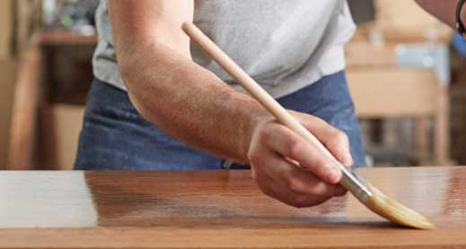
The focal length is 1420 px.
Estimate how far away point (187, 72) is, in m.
1.665
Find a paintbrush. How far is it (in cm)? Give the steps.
Location: (296, 126)
Edges: (183, 26), (431, 228)
Size in the image = sqrt((431 - 183)^2 + (228 - 26)^2) = 320 px
Actual size: about 32.0 cm
Distance from the camera = focal length * actual size / size in the image = 1420 * 32.0 / 320 = 142.0 cm
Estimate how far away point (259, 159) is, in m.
1.441
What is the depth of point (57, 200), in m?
1.573
